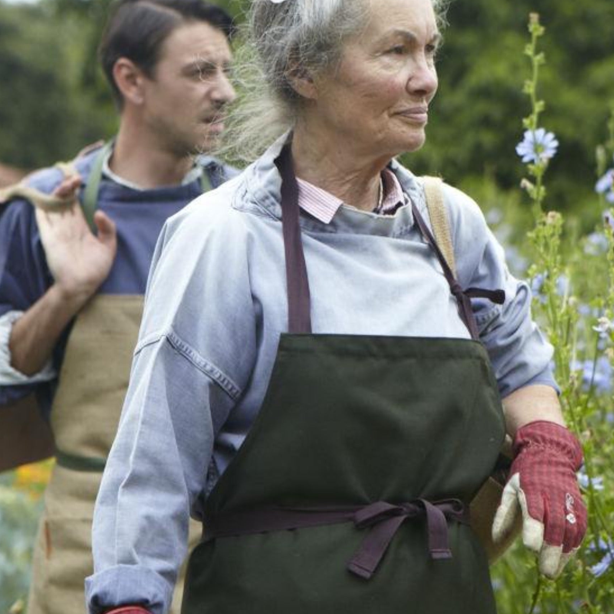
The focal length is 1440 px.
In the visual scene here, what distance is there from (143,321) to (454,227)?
1.75 feet

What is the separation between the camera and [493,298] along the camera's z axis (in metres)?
2.23

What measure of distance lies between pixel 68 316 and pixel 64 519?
16.7 inches

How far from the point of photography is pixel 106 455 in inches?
117

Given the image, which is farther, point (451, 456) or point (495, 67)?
point (495, 67)

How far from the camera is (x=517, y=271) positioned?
219 inches

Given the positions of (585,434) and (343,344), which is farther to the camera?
(585,434)

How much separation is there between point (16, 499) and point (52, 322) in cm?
391

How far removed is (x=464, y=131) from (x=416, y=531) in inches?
492

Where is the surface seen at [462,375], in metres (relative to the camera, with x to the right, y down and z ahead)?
(0.22, 0.10, 2.07)

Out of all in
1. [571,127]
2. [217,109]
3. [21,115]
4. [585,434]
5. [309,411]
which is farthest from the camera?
[21,115]

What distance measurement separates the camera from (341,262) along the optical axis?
2.08 m

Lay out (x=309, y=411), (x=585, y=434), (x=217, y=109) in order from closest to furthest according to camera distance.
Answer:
(x=309, y=411) < (x=585, y=434) < (x=217, y=109)

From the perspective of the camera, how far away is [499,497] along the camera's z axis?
7.33ft

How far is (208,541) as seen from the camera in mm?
2082

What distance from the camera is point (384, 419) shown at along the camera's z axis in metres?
1.99

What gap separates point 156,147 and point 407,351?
1326mm

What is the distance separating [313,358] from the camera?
1989 millimetres

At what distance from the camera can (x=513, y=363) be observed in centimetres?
231

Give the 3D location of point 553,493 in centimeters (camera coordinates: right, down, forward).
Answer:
(35, 27, 205)

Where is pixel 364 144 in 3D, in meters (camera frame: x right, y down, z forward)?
(0.08, -0.24, 2.13)

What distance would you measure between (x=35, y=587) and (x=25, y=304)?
61cm
